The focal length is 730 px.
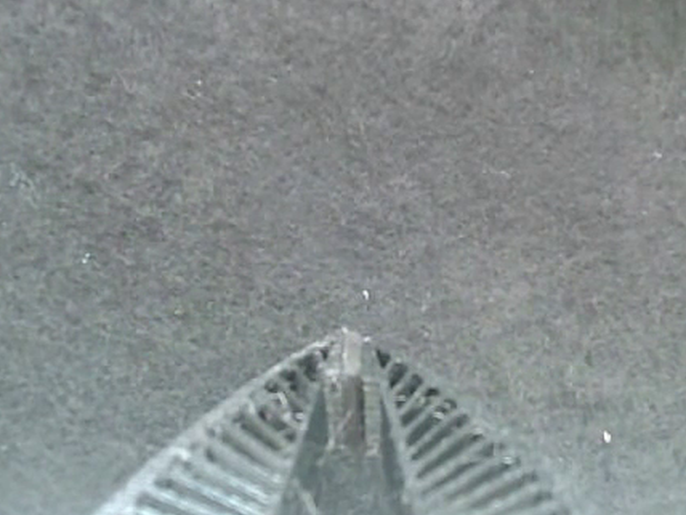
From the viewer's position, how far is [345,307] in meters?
0.159

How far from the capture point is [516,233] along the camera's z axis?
0.155 metres

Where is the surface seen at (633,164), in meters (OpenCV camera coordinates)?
(0.062, -0.020, 0.153)

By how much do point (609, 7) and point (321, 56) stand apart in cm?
6.6

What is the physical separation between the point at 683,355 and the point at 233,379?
9.5 centimetres

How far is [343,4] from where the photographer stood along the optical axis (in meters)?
0.168

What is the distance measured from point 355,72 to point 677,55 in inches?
2.79

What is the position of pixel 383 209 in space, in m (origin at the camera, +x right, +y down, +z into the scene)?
(0.009, -0.011, 0.161)

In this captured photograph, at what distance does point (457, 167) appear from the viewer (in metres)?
0.159

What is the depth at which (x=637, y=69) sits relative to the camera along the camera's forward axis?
0.156 meters

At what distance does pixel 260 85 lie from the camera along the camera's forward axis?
16.9 cm

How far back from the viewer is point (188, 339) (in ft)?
0.538

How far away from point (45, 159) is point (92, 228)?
0.021 meters

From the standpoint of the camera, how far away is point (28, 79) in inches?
7.01

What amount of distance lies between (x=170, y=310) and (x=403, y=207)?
0.186 feet

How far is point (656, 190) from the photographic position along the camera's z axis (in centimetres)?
15.2

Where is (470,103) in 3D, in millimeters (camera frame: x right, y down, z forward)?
(28, -34, 161)
